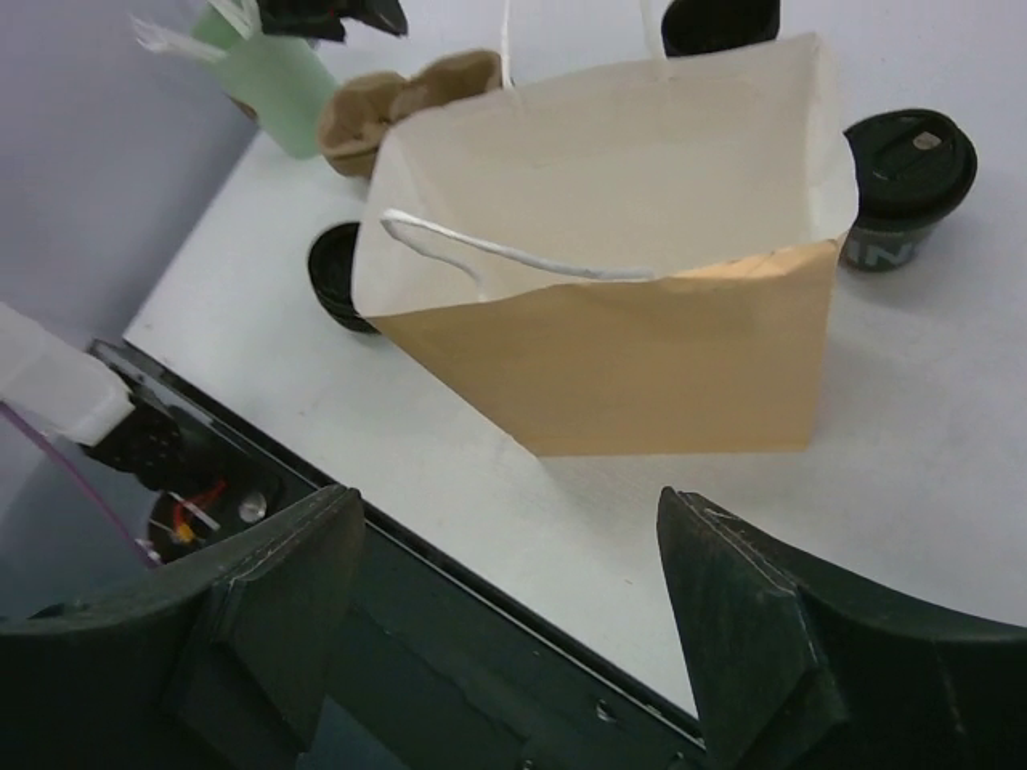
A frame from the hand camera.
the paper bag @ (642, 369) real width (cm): 21.6
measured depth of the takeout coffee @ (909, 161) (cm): 39.8
